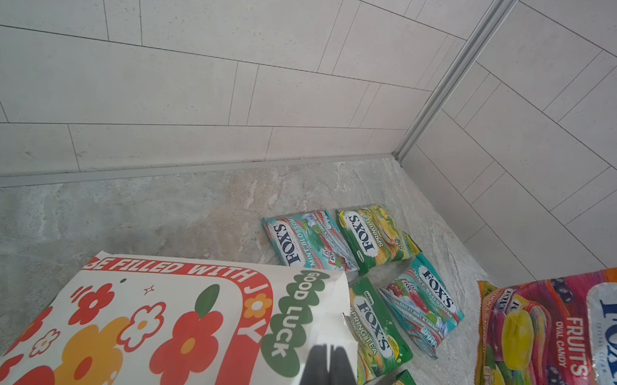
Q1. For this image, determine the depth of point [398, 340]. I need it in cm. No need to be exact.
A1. 46 cm

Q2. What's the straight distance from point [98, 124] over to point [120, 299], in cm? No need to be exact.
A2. 37 cm

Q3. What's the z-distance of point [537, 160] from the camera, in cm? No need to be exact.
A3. 61 cm

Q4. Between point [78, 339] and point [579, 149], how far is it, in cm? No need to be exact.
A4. 81 cm

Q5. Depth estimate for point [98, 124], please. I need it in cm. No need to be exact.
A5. 46 cm

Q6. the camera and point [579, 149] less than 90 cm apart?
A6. yes

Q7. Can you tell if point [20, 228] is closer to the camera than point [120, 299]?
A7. no

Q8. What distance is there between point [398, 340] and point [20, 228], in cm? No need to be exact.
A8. 57 cm

